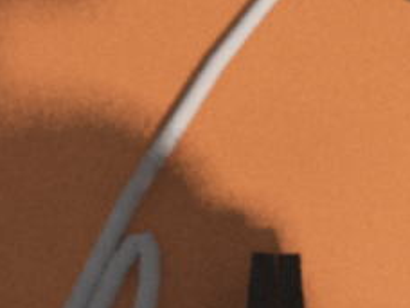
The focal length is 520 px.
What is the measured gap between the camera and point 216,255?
0.148 m

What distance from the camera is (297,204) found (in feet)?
0.491

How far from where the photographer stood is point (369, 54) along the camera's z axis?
16.5cm

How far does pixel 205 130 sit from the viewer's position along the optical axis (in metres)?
0.164

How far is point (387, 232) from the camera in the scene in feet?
0.466

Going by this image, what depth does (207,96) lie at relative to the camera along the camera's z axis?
0.169 meters

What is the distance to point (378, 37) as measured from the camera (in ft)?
0.549

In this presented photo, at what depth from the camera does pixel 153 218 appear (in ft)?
0.510

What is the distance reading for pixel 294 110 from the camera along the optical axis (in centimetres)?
16.2
